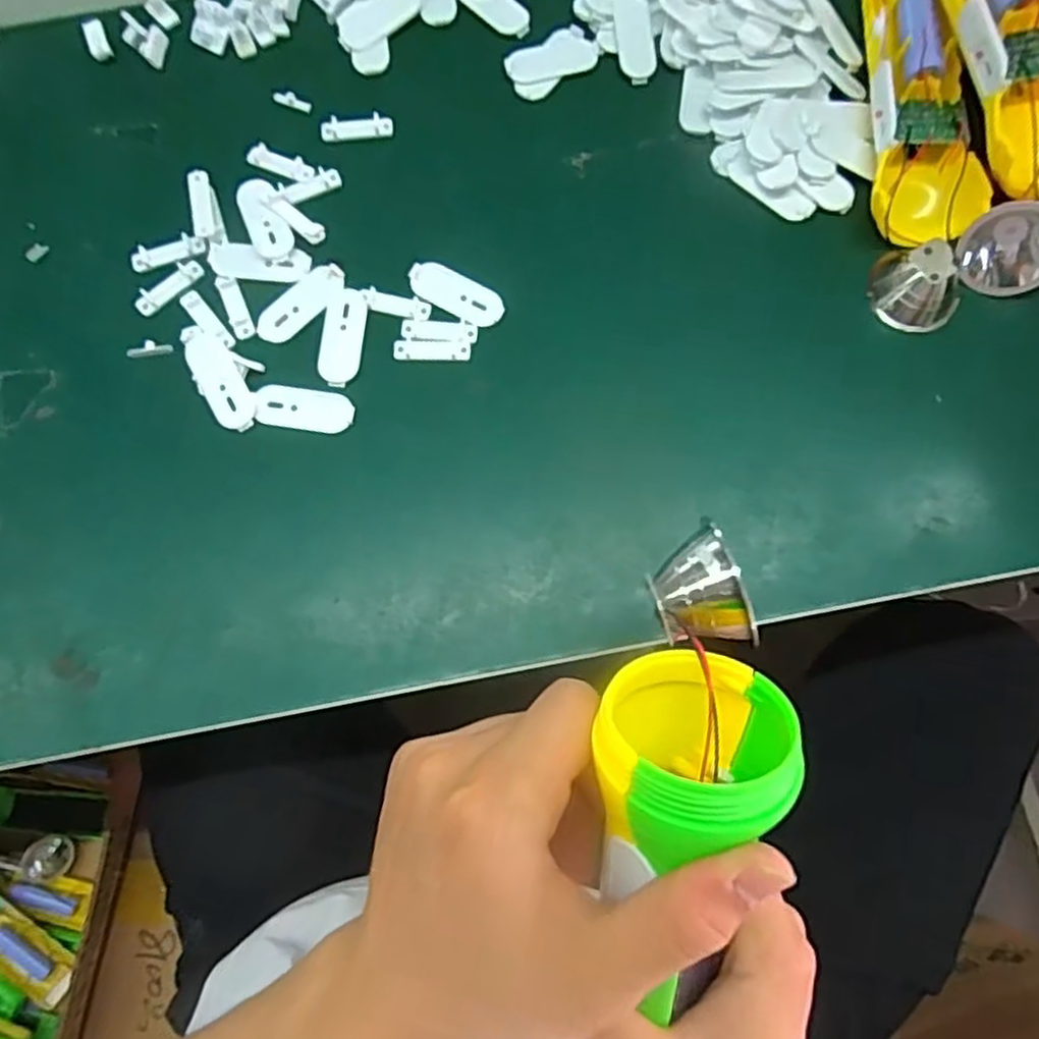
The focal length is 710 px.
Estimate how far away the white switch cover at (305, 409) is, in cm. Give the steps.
Edges: (255, 403), (354, 416)
Actual size ≈ 4.8 cm
Size in pixels = √((354 − 255)² + (416 − 403)²) = 100 px
Distance from the camera = focal length × actual size ÷ size in pixels = 710 × 4.8 ÷ 100 = 34.1 cm
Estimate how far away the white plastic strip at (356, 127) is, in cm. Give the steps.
Edges: (320, 130), (393, 124)
Actual size ≈ 3.9 cm
Size in pixels = √((393 − 320)² + (130 − 124)²) = 73 px
Distance from the camera = focal length × actual size ÷ size in pixels = 710 × 3.9 ÷ 73 = 37.9 cm
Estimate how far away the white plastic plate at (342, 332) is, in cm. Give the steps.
Edges: (349, 288), (335, 387)
Actual size ≈ 4.9 cm
Size in pixels = √((349 − 335)² + (387 − 288)²) = 100 px
Distance from the camera = focal length × actual size ÷ size in pixels = 710 × 4.9 ÷ 100 = 34.8 cm
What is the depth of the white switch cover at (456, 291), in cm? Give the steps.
Edges: (409, 270), (501, 318)
Actual size ≈ 5.1 cm
Size in pixels = √((501 − 409)² + (318 − 270)²) = 104 px
Distance from the camera = focal length × actual size ÷ size in pixels = 710 × 5.1 ÷ 104 = 34.8 cm
